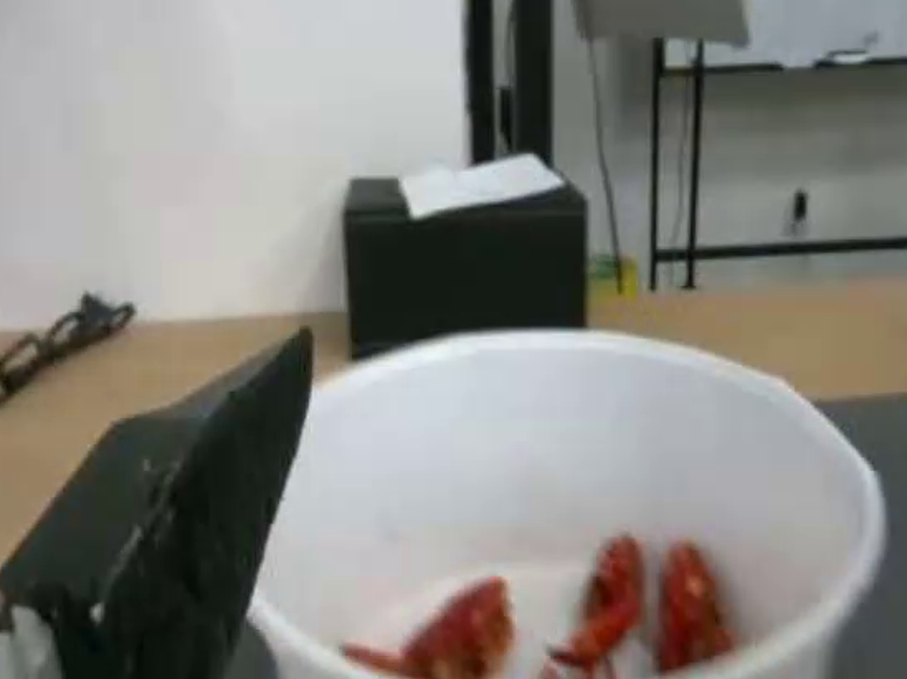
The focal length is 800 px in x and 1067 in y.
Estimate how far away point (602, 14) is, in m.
2.003
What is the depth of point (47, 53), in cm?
68.8
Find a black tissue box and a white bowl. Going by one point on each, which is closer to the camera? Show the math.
Black tissue box: at (493, 265), depth ≈ 67.4 cm
White bowl: at (466, 458), depth ≈ 39.8 cm
Depths: 39.8 < 67.4
Closer to the camera: white bowl
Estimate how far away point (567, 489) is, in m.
0.400
